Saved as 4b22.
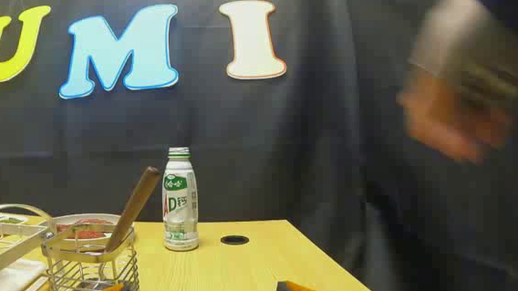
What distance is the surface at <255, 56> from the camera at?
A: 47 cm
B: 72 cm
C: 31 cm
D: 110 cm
B
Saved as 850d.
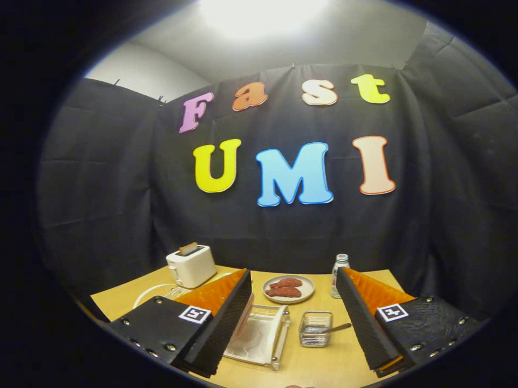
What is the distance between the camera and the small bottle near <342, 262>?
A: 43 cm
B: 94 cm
A
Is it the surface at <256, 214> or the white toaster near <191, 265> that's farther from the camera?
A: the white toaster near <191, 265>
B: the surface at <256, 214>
B
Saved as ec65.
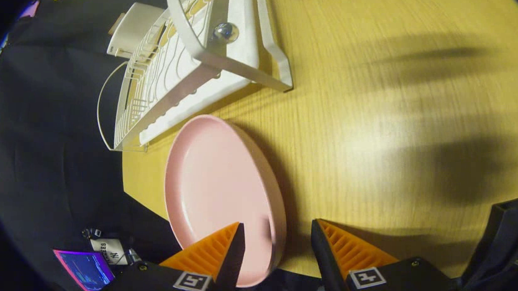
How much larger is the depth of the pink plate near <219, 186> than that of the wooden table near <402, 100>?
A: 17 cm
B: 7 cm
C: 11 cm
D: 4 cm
C
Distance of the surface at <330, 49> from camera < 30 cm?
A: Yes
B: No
A
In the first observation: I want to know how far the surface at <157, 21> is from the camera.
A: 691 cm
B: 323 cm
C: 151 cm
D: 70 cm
D
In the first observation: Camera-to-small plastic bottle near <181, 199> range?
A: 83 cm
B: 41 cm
B
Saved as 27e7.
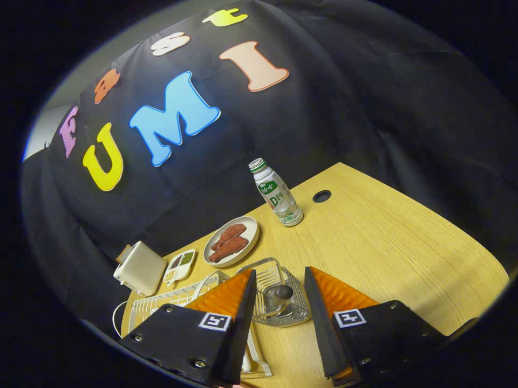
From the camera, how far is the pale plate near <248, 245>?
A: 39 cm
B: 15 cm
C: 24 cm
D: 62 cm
A
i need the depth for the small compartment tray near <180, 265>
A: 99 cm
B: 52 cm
B
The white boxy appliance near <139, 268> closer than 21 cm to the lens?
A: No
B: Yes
A
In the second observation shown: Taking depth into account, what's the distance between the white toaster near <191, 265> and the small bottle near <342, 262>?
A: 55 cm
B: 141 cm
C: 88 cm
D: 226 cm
A
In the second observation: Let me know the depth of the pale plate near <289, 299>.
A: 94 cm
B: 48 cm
B
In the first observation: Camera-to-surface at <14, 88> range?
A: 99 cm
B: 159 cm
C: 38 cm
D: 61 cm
D
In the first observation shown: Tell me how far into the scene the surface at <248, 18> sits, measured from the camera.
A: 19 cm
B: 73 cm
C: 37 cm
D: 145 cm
B
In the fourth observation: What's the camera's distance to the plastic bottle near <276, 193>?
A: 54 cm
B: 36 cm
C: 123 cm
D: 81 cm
B
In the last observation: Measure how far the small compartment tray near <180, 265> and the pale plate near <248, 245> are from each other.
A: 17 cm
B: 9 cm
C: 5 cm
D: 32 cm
D
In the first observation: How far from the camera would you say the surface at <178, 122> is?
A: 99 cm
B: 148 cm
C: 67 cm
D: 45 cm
C
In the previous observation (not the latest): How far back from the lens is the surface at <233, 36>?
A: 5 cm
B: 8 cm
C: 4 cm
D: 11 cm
D
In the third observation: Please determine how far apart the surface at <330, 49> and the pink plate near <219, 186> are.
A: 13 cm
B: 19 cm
B
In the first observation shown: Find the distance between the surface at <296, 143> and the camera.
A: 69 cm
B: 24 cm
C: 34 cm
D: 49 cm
A
